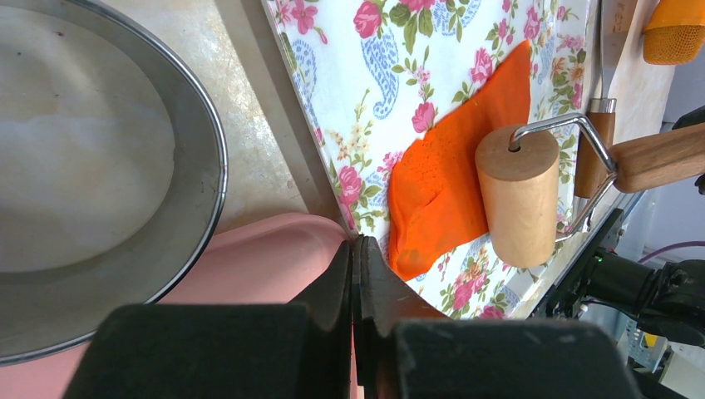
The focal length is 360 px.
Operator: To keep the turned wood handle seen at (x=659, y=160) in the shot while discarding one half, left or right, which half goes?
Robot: left
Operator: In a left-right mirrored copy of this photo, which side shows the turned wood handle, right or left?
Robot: left
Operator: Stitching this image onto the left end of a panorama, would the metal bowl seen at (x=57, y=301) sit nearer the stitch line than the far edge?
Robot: no
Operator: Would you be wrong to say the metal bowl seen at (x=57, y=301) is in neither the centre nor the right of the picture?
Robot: no
